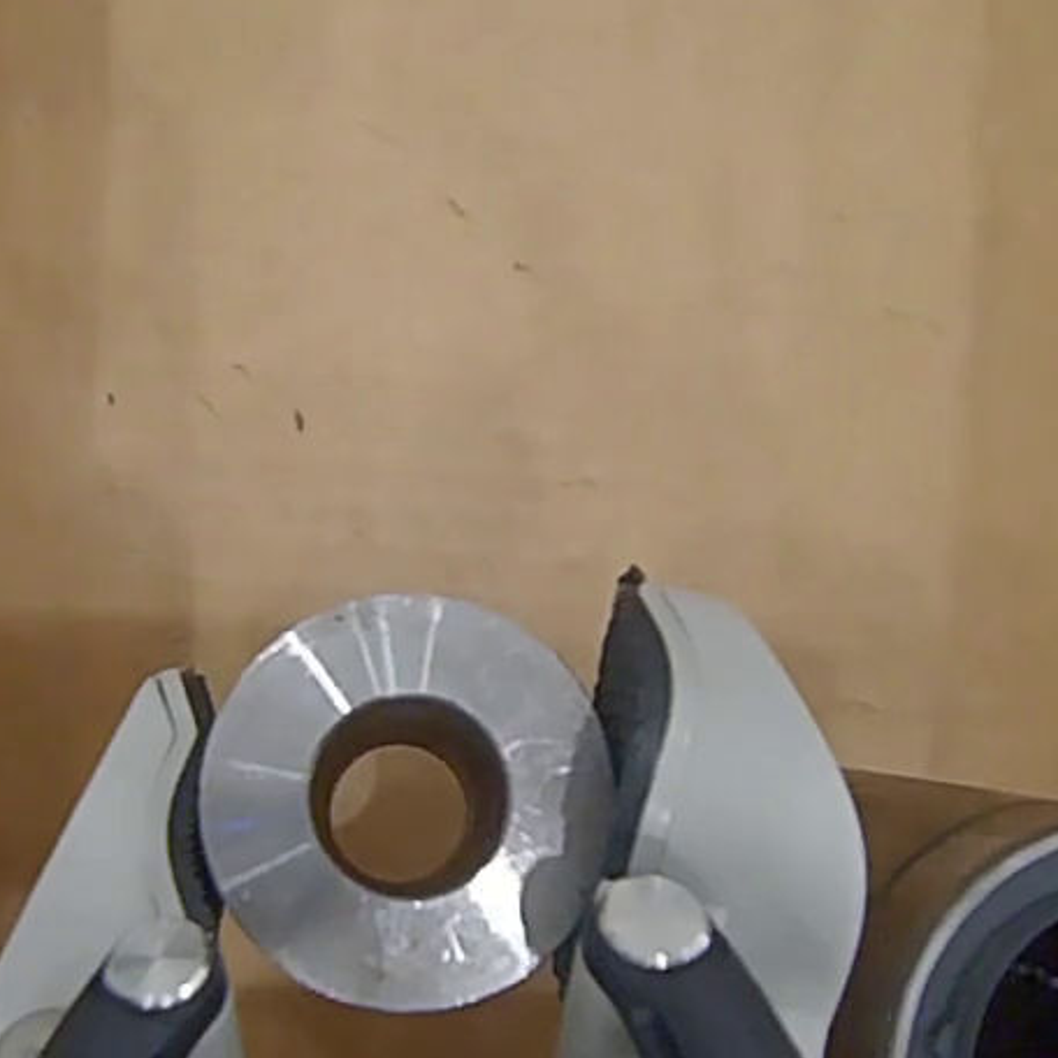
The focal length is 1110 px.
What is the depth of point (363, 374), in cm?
16.9
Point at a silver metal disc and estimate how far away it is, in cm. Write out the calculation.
Location: (446, 676)
Opposite edges: (374, 1007), (433, 596)
Span in the image = √((433 − 374)² + (1007 − 596)²) = 415 px
Actual span ≈ 4.0 cm
Distance = focal length × actual span ÷ span in the image = 1110 × 4.0 ÷ 415 = 10.7 cm
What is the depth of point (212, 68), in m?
0.165
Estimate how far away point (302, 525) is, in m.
0.169
